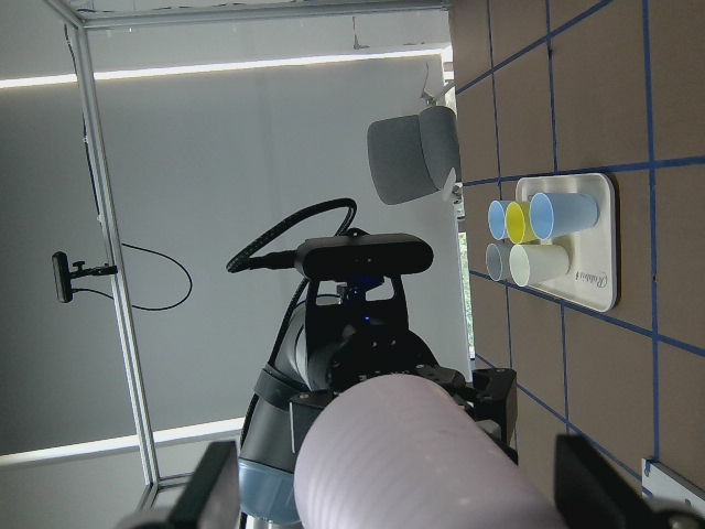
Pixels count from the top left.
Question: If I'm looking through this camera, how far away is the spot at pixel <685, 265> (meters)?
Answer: 0.651 m.

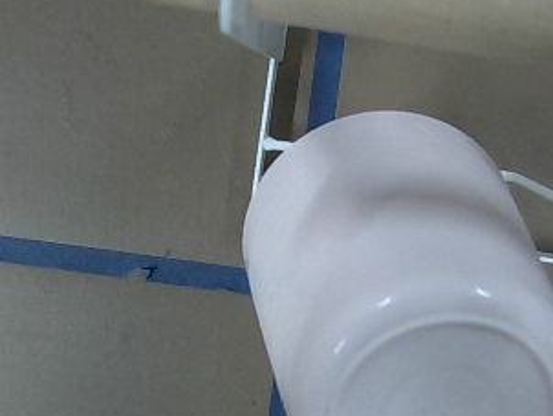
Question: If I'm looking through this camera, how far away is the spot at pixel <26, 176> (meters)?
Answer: 0.320 m.

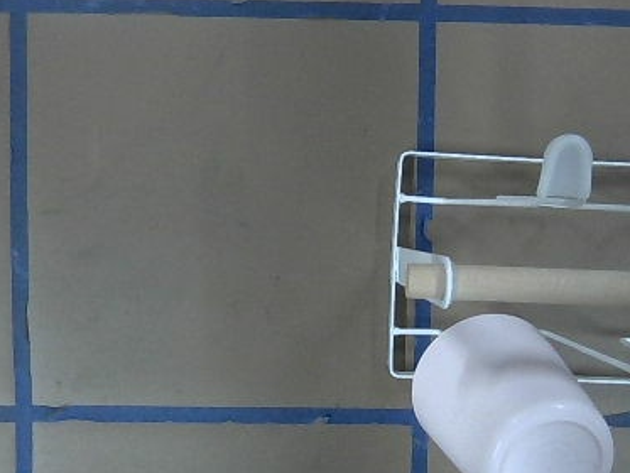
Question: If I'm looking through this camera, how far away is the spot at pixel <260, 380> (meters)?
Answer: 0.466 m.

